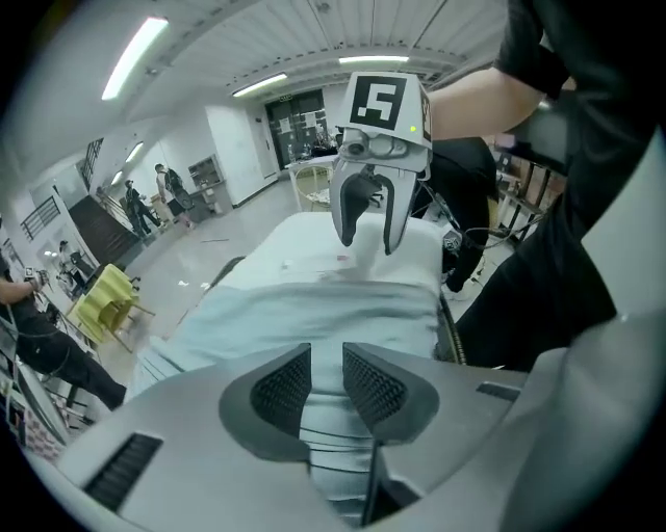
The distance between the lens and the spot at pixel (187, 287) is 1.42 m.
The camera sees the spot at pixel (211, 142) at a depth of 2.27 m.
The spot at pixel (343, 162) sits 0.17 m from the camera.
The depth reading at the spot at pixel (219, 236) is 2.26 m.
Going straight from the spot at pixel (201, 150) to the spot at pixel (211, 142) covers 0.34 m.
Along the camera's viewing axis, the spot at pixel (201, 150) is 2.33 m out.
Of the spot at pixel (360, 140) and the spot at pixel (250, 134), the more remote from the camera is the spot at pixel (250, 134).
